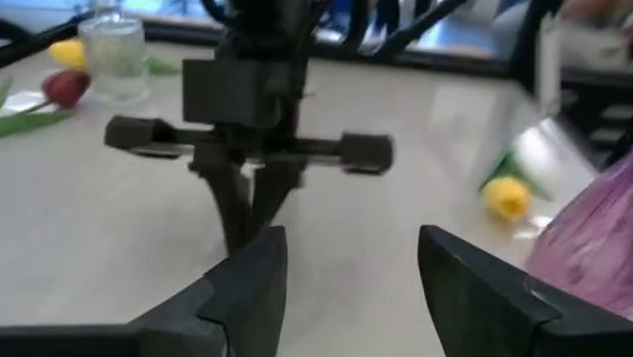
Q1. Can you tell whether the pink vase is farther from the camera or closer to it than the dark red tulip at column 64, row 86?
A1. closer

Q2. Is the yellow tulip at column 507, row 195 farther from the gripper's fingertips than 600 mm, taking the shortest straight path? True or false?
A2. false

Q3. In this image, would the pink vase be right or left of the yellow tulip at column 507, row 195?
A3. right

Q4. Is the dark red tulip at column 64, row 86 down or up from the yellow tulip at column 507, row 195, going by the image?
A4. up

Q5. State whether the dark red tulip at column 64, row 86 appears to the right or left of the fingertips in the image.
A5. left

Q6. From the pink vase, is the dark red tulip at column 64, row 86 down or up in the frame?
A6. up

